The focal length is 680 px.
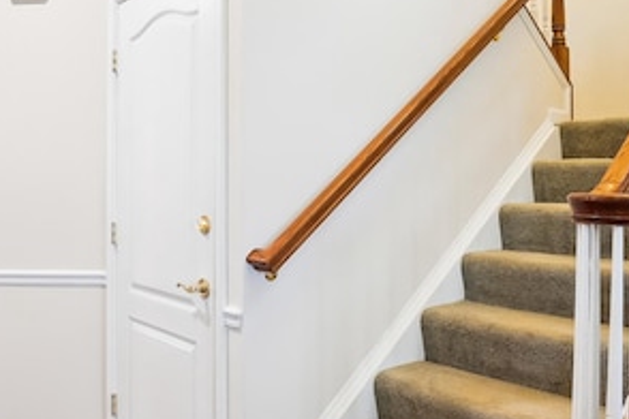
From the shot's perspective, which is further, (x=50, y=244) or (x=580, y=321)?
(x=50, y=244)

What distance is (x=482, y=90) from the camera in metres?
2.74

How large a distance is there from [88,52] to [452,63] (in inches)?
60.1

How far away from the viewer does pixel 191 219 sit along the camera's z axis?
2.22 metres

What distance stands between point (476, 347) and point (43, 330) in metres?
1.81

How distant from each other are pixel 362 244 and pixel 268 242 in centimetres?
38

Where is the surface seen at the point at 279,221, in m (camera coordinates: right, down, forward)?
(-0.10, 0.04, 2.03)

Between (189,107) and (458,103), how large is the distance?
1.04 metres

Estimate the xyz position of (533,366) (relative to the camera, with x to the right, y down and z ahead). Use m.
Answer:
(0.68, 0.49, 2.09)

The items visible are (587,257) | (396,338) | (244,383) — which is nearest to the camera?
(587,257)

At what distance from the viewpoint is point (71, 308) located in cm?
288

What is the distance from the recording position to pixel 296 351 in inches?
81.4

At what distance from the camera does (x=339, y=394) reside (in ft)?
7.19

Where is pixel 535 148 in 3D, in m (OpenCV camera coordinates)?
(0.98, -0.27, 3.00)

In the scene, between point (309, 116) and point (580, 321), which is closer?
point (580, 321)

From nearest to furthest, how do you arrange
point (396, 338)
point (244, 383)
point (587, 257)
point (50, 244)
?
point (587, 257) < point (244, 383) < point (396, 338) < point (50, 244)

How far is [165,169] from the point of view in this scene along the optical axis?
2373 mm

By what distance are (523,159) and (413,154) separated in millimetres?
760

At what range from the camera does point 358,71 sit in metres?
2.24

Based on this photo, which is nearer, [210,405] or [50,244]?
[210,405]

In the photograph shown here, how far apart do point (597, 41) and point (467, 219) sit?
1.79 metres

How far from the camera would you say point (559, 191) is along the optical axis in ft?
9.32

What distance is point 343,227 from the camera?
7.17 feet
